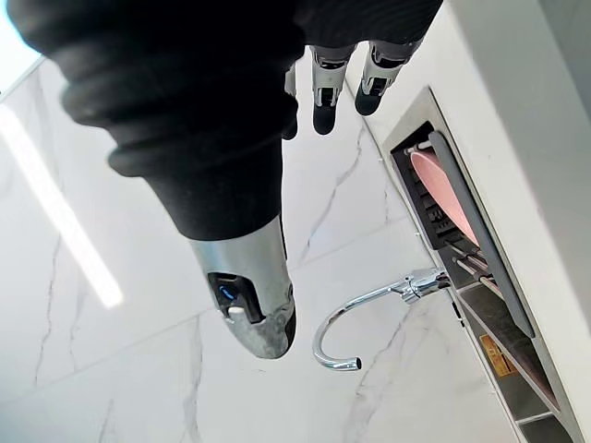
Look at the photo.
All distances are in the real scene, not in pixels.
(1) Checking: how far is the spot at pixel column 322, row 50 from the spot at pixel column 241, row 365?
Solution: 76.8 centimetres or so.
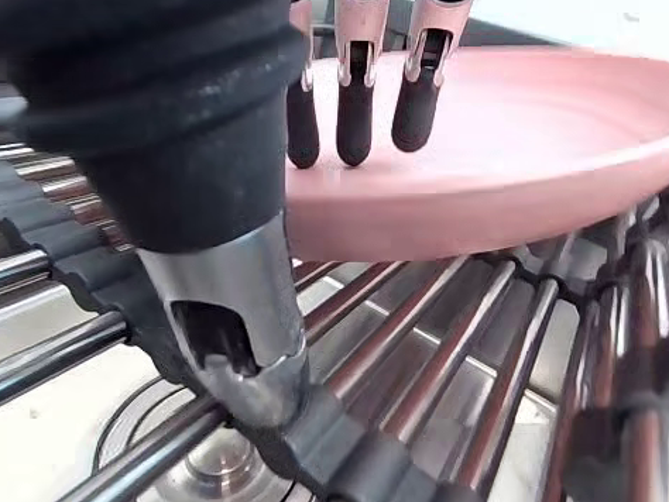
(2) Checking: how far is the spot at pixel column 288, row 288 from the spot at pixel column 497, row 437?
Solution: 8.1 centimetres or so.
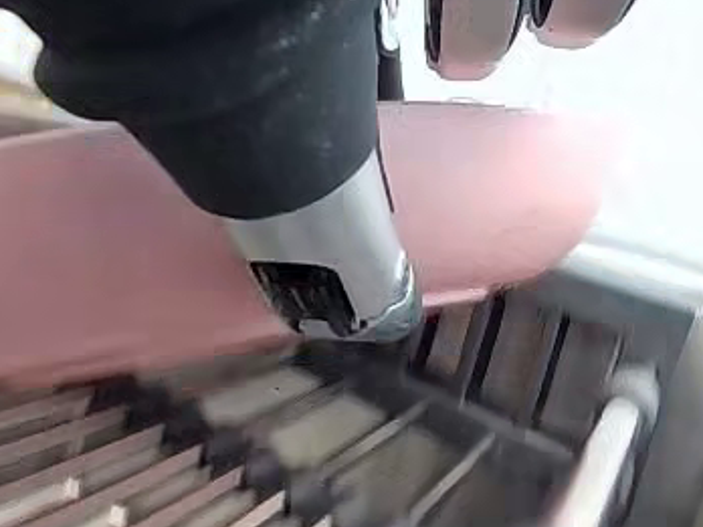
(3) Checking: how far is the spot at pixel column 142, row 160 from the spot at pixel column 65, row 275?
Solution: 2.6 centimetres or so.
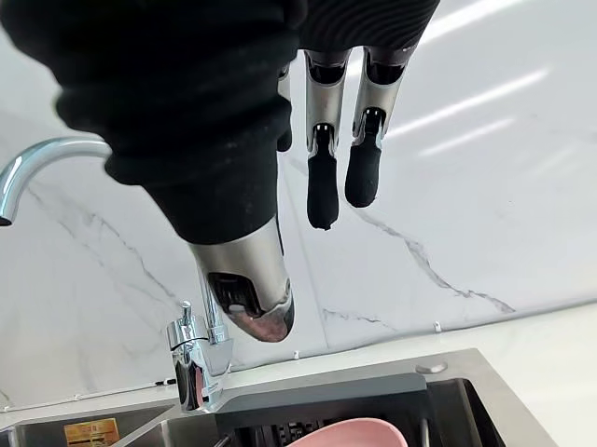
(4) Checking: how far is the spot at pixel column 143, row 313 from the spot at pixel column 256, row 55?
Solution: 59.0 centimetres or so.
